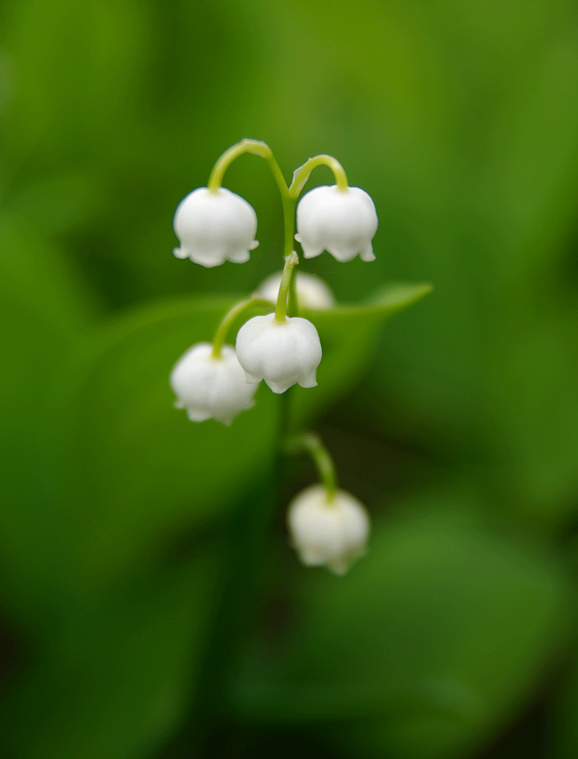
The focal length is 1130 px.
What depth would a depth sensor at the camera report for the flower bud at column 279, row 351? Tell me briefly. Roughly 95 millimeters.
Of the lily of the valley plant and the lowest hanging flower at column 328, row 528, which sits deeper in the scene? Tell me briefly. The lowest hanging flower is the farther one.
